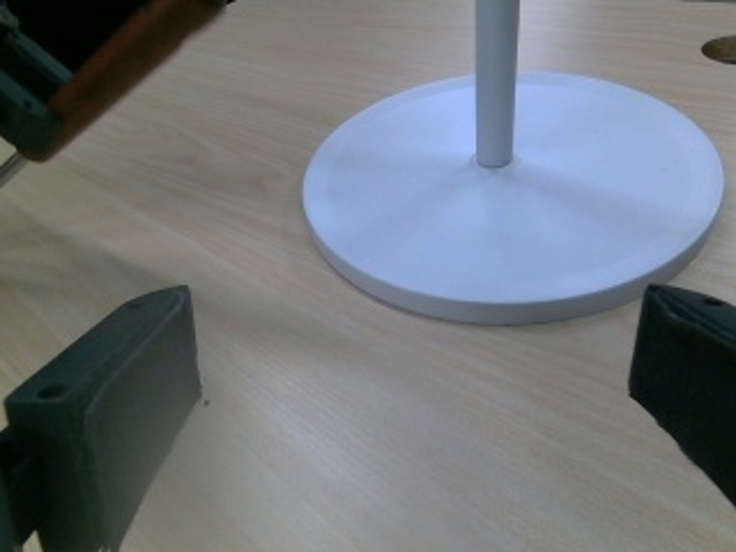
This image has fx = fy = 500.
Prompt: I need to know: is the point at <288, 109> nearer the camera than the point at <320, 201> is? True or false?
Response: False

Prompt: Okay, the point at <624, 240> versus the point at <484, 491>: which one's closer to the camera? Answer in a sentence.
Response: Pretty sure it's the point at <484, 491>.

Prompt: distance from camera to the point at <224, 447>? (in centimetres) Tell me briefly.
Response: About 17.9 centimeters.

